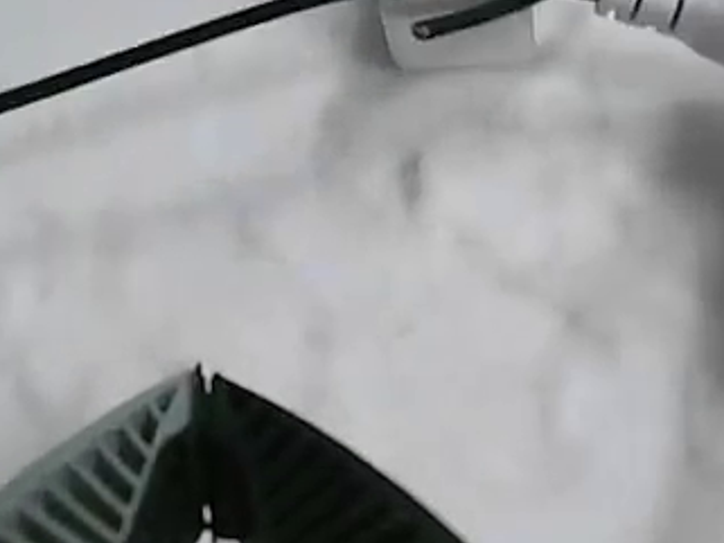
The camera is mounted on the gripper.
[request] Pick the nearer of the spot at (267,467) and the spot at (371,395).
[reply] The closer one is the spot at (267,467).
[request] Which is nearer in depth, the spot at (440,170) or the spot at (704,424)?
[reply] Going with the spot at (704,424).
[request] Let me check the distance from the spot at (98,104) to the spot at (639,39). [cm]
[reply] Around 11.8 centimeters.
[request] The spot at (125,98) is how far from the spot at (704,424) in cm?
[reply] Best guess: 13.7 centimeters.
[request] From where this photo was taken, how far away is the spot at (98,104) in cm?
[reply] Close to 22.7 centimeters.
